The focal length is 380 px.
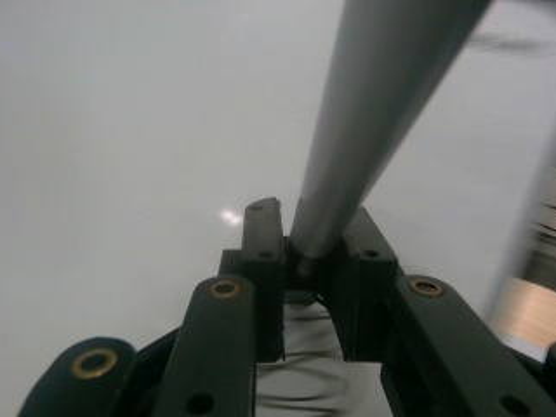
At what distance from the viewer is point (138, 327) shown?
0.455ft

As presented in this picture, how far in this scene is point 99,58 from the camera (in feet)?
0.66

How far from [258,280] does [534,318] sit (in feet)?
1.10

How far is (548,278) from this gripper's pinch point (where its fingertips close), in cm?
152.4

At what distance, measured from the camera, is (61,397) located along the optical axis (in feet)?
0.16

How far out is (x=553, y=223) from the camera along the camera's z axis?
1.56 m

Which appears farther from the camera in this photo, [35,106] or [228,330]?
[35,106]

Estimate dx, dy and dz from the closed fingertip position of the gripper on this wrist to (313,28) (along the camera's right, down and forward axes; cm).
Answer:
(1.0, -8.6, 5.3)

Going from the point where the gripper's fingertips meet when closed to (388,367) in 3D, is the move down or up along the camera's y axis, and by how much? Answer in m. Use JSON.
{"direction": "down", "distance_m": 0.026}

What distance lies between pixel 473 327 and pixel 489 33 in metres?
0.13

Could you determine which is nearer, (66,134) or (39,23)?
(66,134)

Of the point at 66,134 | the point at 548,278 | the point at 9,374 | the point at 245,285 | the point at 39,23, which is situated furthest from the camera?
the point at 548,278

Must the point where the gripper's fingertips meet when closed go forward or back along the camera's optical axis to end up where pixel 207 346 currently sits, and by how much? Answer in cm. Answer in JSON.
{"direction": "back", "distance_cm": 5.6}

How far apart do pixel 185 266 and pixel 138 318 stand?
0.03 m

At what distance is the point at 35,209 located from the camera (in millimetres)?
178

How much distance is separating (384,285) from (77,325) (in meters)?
0.13

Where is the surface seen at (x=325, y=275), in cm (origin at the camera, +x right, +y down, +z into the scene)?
(1.2, 1.7, 9.7)

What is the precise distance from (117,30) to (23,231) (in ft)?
0.39

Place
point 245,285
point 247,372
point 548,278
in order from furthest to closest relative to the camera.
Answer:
point 548,278 > point 245,285 > point 247,372

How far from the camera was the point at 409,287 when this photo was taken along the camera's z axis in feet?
0.24

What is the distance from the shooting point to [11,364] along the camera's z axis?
0.15 meters

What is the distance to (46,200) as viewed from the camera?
0.18 meters

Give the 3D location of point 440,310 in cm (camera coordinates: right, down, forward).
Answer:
(2.8, 1.8, 6.6)

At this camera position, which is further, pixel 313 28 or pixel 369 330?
pixel 313 28

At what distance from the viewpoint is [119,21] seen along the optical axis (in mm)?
208

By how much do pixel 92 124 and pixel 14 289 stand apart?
85 millimetres

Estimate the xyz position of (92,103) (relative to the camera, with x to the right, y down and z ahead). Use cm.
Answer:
(-9.5, -5.4, 19.1)
